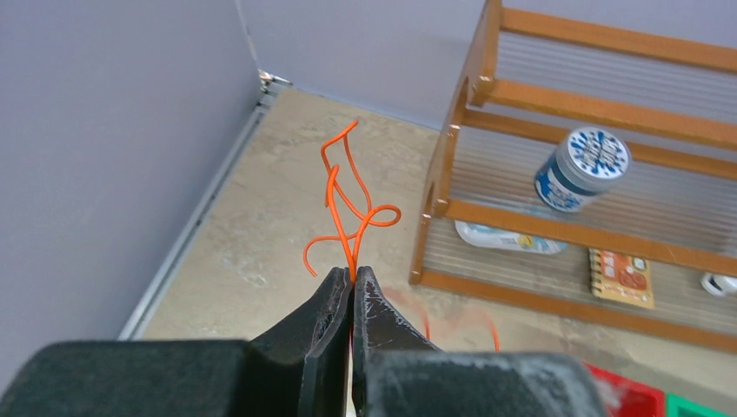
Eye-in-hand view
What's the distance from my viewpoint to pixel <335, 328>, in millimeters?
84 mm.

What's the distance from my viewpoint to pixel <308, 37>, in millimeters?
560 mm.

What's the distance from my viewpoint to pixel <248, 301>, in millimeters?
500 mm.

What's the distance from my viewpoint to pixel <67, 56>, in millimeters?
333 mm.

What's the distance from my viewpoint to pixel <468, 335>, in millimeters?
495 mm.

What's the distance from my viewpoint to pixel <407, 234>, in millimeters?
550 mm.

